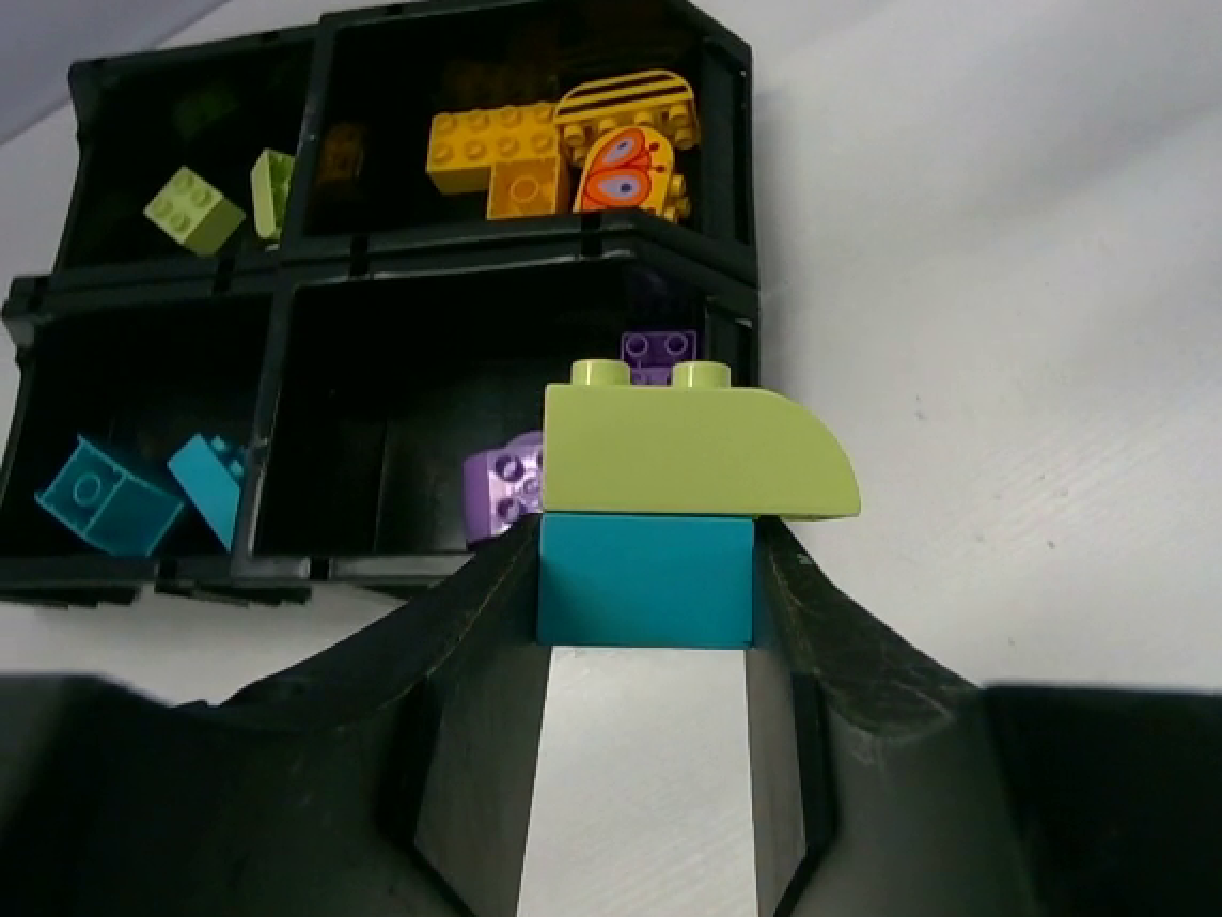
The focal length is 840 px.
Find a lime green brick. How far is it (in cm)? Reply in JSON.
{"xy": [193, 212], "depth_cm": 41.4}
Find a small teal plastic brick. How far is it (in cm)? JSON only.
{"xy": [629, 582], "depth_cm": 12.2}
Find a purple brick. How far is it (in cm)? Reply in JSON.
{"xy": [500, 482], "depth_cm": 29.7}
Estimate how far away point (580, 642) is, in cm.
12.2
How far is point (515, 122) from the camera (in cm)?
38.2
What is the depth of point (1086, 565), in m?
0.303
